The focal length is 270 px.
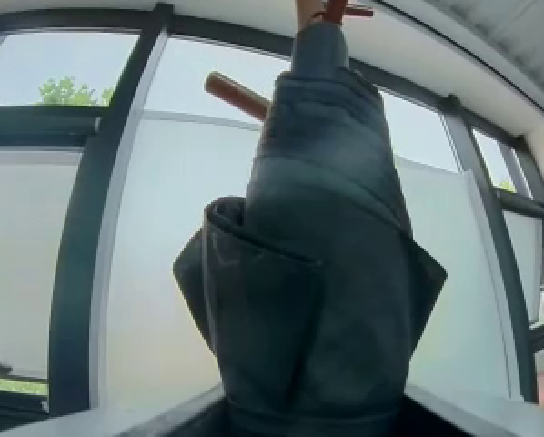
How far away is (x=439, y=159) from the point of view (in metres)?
1.296

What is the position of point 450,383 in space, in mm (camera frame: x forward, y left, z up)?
(806, -670, -630)

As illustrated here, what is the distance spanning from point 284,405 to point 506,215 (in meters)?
1.864

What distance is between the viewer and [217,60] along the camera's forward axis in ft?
3.655

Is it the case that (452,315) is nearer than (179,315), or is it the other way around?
(179,315)

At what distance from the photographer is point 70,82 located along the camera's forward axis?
0.905 metres

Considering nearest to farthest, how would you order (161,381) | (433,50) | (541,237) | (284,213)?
1. (284,213)
2. (161,381)
3. (433,50)
4. (541,237)

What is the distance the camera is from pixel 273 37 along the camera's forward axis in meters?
1.192

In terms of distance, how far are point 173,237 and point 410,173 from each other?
1.001m

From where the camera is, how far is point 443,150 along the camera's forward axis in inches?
52.84

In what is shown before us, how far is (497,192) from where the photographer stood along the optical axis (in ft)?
3.869

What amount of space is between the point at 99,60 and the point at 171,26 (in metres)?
0.337

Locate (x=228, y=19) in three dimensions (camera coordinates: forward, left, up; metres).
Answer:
(1.113, 0.215, 0.902)

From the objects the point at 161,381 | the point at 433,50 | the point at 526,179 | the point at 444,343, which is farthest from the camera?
the point at 526,179

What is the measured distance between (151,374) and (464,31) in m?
2.003

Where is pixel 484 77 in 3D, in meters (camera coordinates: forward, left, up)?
(1.253, -1.225, 0.870)

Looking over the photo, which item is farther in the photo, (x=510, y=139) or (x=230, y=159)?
(x=510, y=139)

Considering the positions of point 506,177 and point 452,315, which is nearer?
point 452,315

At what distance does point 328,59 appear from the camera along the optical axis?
0.409 ft

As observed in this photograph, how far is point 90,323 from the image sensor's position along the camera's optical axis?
1.804 ft

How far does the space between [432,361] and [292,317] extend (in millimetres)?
1064

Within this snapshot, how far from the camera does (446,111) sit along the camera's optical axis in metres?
1.420

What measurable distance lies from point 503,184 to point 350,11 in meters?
1.896
